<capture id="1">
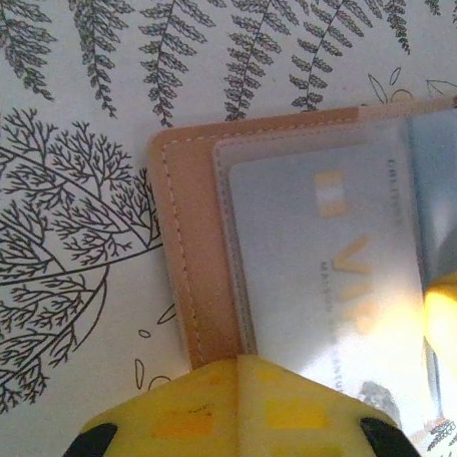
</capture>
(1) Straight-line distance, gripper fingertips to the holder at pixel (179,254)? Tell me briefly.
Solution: approx 33 millimeters
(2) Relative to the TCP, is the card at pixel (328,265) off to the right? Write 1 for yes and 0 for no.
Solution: 1
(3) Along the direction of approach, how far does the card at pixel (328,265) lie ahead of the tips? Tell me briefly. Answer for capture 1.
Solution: About 16 millimeters, forward only.
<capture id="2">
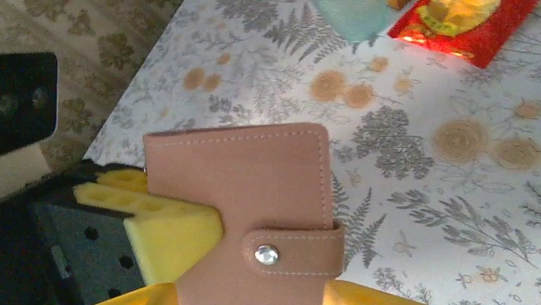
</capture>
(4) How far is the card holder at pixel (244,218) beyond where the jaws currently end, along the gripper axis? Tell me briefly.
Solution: 57 millimeters from the fingertips.
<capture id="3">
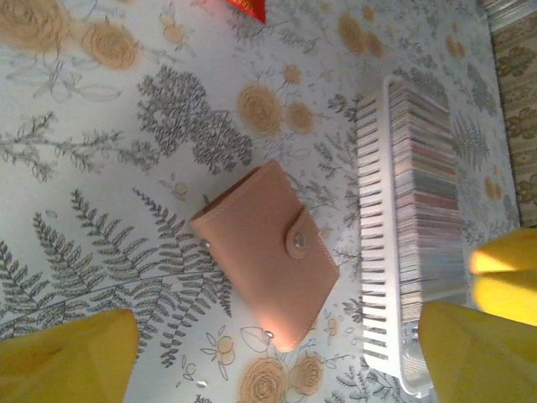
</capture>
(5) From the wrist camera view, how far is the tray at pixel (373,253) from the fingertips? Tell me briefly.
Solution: 206 millimeters.
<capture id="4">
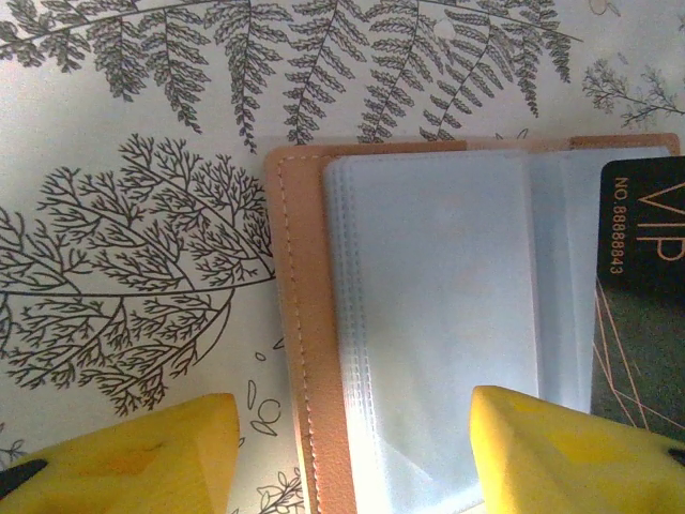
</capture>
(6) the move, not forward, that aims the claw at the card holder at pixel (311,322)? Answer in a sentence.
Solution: Shift it 10 millimeters to the left and 15 millimeters up.
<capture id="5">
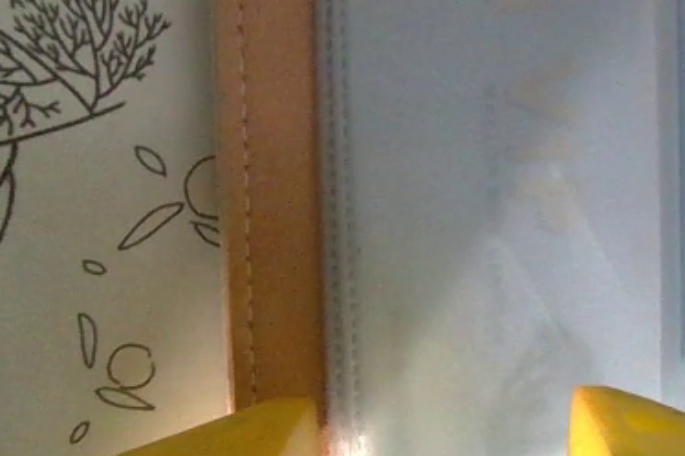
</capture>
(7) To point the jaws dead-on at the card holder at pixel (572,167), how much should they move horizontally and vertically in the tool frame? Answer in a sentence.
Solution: Jog 20 millimeters to the right and 24 millimeters up.
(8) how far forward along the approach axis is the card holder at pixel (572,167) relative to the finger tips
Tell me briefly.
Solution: About 30 millimeters along the axis.
